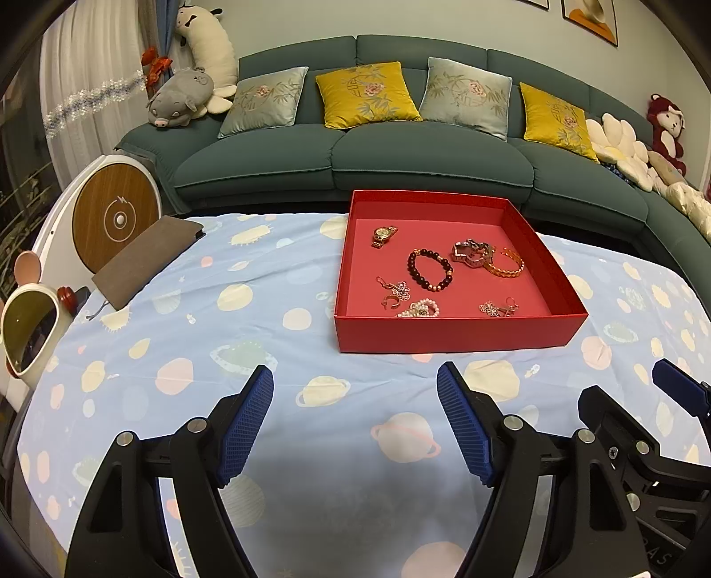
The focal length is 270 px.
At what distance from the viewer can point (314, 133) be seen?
0.90m

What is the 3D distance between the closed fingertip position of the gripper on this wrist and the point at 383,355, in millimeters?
110

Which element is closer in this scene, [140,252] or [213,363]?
[213,363]

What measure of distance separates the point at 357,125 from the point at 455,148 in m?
0.44

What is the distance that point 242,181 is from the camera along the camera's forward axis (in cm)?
87.2

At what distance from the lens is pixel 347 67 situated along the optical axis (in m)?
1.05

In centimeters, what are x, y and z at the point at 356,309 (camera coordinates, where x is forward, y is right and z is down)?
(27.5, -0.1, 1.0)

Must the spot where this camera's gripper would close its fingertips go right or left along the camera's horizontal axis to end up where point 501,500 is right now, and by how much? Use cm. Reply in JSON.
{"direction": "right", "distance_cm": 3.2}

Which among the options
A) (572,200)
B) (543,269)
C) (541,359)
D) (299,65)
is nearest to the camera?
(541,359)

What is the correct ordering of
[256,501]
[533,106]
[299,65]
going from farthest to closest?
1. [299,65]
2. [533,106]
3. [256,501]

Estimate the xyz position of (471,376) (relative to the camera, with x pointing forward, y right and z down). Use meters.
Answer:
(0.215, 0.098, 0.066)

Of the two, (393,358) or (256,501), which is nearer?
(256,501)

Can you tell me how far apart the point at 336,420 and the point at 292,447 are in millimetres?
40

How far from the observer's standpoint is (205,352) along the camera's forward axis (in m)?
0.24

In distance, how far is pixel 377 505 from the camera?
5.85 inches

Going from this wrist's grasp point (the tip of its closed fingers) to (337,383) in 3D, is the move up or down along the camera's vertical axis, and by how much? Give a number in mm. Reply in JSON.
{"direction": "down", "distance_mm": 35}

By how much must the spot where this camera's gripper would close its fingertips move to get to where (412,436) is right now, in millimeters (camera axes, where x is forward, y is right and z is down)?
(54, 41, 67)

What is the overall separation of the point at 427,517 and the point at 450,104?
1.32 m

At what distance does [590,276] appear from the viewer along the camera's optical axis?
0.981 feet

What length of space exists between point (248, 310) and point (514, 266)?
1.078 feet

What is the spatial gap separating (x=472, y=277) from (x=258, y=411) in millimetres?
281

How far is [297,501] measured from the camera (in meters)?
0.15

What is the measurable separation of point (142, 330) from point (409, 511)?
13.25 inches

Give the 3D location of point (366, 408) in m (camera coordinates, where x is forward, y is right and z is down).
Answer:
(0.203, 0.007, 0.085)

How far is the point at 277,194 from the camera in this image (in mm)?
933

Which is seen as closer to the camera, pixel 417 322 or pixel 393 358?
pixel 417 322

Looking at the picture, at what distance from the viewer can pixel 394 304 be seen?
273mm
